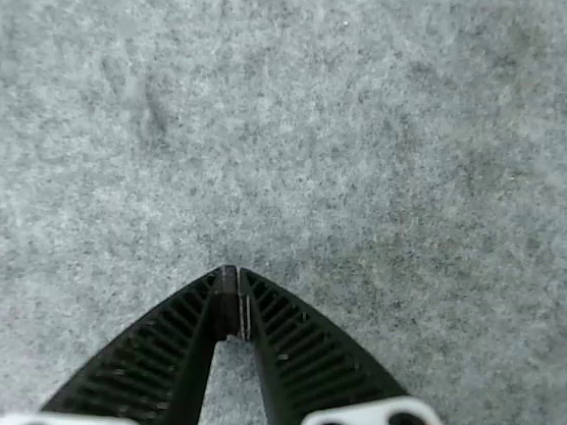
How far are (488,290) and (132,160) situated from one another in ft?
0.41

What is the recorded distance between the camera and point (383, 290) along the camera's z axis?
0.508ft

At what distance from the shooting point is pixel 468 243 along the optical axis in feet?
0.51

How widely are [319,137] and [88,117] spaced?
8.1 centimetres

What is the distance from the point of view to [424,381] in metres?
0.15

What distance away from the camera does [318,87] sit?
0.513ft

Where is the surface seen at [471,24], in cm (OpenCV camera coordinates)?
(6.1, -6.1, 15.5)

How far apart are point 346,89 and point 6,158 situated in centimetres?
12.1

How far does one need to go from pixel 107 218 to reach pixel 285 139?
6.7cm

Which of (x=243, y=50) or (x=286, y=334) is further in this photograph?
(x=243, y=50)

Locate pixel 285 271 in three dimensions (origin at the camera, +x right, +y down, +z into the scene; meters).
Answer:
(0.000, 0.020, 0.156)

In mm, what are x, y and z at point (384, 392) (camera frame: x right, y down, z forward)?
(18, 33, 87)

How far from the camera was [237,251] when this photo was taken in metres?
0.16

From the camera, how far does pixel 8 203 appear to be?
0.16m

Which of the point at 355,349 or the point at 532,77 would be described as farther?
the point at 532,77

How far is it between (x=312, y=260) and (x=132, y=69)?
0.296ft

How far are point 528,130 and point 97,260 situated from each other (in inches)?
5.89

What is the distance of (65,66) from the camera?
6.24 inches

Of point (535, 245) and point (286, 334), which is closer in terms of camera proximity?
point (286, 334)

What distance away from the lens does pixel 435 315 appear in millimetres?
154

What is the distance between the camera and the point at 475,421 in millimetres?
153
